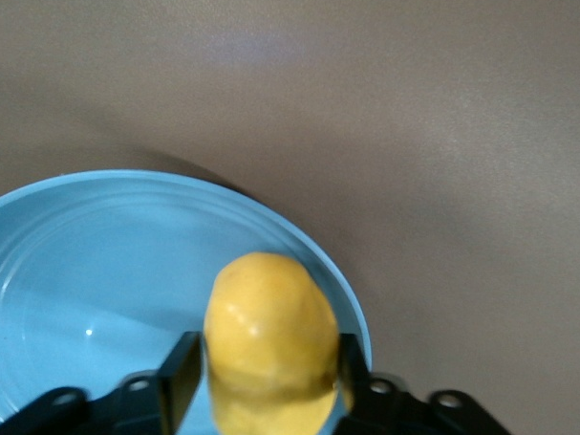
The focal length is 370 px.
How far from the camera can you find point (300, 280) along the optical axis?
0.14m

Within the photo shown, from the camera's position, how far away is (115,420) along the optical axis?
0.10 metres

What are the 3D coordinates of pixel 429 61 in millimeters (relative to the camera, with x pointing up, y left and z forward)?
(63, -57, 148)

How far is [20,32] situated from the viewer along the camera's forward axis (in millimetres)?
137

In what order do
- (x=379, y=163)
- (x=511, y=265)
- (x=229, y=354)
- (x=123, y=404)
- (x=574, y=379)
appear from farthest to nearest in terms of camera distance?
1. (x=574, y=379)
2. (x=511, y=265)
3. (x=379, y=163)
4. (x=229, y=354)
5. (x=123, y=404)

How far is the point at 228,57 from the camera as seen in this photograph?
143 mm

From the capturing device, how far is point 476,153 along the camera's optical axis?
0.532ft

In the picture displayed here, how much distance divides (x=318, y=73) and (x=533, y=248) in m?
0.14

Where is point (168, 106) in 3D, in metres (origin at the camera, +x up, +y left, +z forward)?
(0.044, 0.048, 0.148)

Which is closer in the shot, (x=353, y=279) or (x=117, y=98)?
(x=117, y=98)

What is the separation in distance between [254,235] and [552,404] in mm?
212

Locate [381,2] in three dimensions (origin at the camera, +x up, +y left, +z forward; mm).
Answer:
(83, -35, 140)

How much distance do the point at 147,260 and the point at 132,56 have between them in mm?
82

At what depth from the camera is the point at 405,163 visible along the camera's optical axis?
0.530ft

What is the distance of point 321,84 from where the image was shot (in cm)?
14.9

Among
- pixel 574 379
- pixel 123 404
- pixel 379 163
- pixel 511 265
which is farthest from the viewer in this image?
pixel 574 379

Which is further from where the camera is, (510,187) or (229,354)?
(510,187)

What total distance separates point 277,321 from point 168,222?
0.06 meters

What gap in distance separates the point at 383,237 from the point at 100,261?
12.6cm

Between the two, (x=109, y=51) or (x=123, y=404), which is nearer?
(x=123, y=404)

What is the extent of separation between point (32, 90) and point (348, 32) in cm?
12.4

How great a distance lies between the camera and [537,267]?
0.18 meters

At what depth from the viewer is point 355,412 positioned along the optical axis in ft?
0.33
